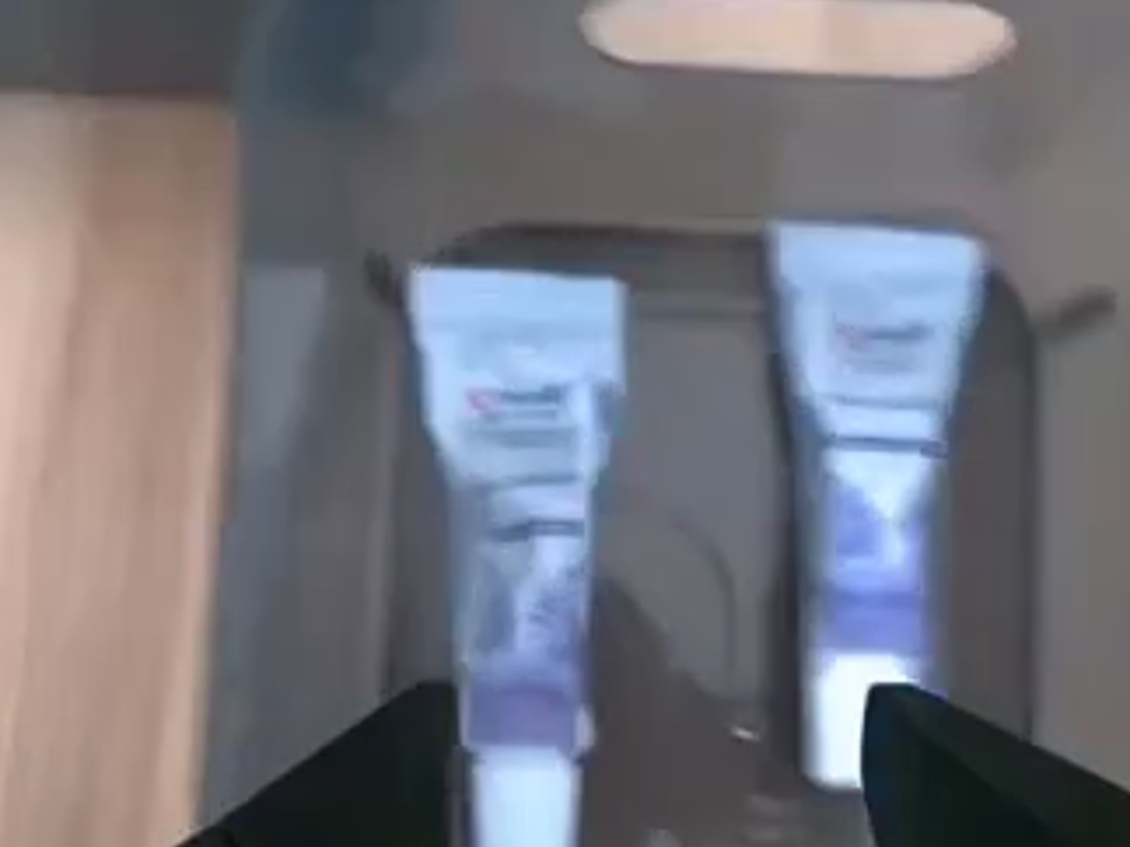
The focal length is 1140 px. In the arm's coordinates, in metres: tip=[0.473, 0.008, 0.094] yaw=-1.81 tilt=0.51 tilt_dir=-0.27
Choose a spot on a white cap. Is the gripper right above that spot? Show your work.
White cap: pixel (523, 778)
Spot straight below the gripper: (621, 740)
Gap right in the image ≈ -0.016 m
Gap up in the image ≈ -0.006 m
Image right, in the arm's axes = (cos(yaw), sin(yaw)) = (cos(-1.81), sin(-1.81)) = (-0.237, -0.972)
Image up, in the arm's axes = (-sin(yaw), cos(yaw)) = (0.972, -0.237)
Move = gap right × image right + gap up × image up = -0.016 × (-0.237, -0.972) + (-0.006) × (0.972, -0.237) = (-0.002, 0.017) m
Goal = tip + move = (0.473, 0.008) + (-0.002, 0.017) = (0.471, 0.025) m
Distance to move = √((-0.002)² + 0.017²) = 0.017 m
Lined up (within 0.02 m)? 0.017 < 0.02, so yes
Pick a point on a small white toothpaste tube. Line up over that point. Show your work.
Small white toothpaste tube: pixel (523, 330)
Spot straight below the gripper: (621, 740)
Gap right in the image ≈ -0.017 m
Gap up in the image ≈ 0.068 m
Image right, in the arm's axes = (cos(yaw), sin(yaw)) = (cos(-1.81), sin(-1.81)) = (-0.237, -0.972)
Image up, in the arm's axes = (-sin(yaw), cos(yaw)) = (0.972, -0.237)
Move = gap right × image right + gap up × image up = -0.017 × (-0.237, -0.972) + 0.068 × (0.972, -0.237) = (0.070, 0.000) m
Goal = tip + move = (0.473, 0.008) + (0.070, 0.000) = (0.543, 0.008) m
Distance to move = √(0.070² + 0.000²) = 0.070 m
Already lined up (within 0.02 m)? 0.070 ≥ 0.02, so no
